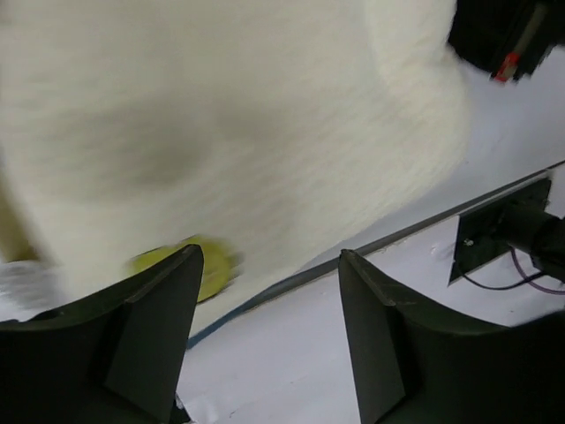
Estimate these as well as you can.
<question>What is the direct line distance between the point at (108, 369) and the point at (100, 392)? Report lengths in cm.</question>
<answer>0.4 centimetres</answer>
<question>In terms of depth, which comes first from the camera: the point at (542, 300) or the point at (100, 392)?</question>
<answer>The point at (100, 392)</answer>
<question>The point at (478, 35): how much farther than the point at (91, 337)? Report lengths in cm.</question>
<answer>18.1 centimetres</answer>
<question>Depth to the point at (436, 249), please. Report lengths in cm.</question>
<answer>47.6 centimetres</answer>
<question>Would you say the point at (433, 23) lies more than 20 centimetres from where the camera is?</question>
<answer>Yes</answer>
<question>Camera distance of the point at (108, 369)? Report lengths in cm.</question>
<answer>7.0 centimetres</answer>
